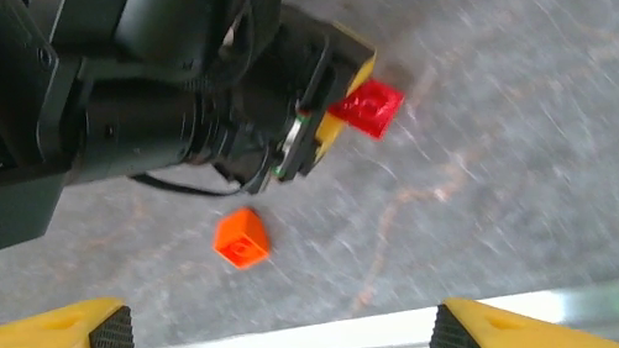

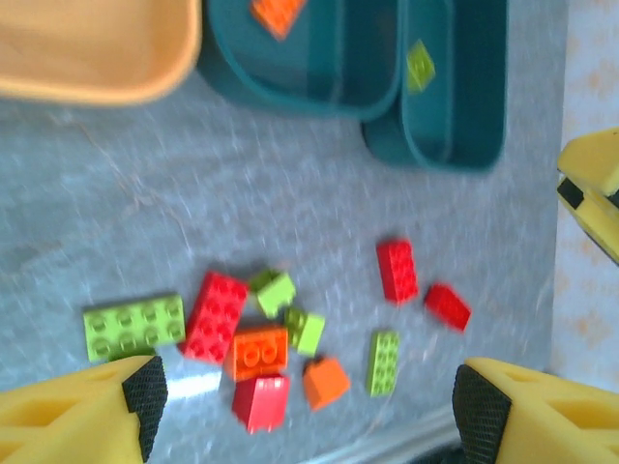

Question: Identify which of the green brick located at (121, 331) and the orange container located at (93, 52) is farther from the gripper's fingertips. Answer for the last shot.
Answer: orange container

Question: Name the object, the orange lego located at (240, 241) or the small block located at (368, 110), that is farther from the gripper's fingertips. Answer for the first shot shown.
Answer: orange lego

